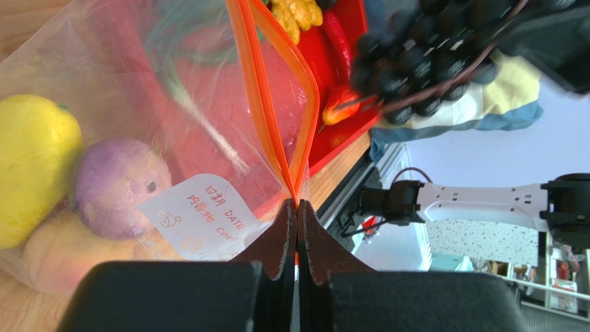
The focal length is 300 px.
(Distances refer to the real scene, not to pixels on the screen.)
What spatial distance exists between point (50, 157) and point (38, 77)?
0.11m

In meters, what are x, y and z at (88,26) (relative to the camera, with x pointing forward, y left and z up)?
(0.278, 0.198, 0.134)

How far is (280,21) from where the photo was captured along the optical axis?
44.2cm

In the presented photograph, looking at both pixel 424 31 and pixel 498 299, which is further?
pixel 424 31

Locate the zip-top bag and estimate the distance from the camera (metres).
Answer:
[138,103], 0.305 metres

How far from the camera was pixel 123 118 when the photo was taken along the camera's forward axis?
29.6 centimetres

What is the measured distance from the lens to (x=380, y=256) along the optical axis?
2.561 ft

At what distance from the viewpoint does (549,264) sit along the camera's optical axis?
3.43 metres

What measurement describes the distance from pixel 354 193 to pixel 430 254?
2.068 feet

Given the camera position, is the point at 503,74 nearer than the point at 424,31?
No

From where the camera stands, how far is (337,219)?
0.62m

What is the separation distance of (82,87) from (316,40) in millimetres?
392

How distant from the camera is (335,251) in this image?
0.08m

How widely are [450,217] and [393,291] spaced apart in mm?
586

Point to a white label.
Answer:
(201, 215)

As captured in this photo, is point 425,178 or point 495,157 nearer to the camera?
point 495,157

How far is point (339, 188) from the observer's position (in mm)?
629

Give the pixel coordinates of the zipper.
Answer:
(267, 90)

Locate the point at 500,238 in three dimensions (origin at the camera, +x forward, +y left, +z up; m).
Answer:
(2.346, -1.593, -0.551)

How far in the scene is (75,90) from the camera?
273 millimetres
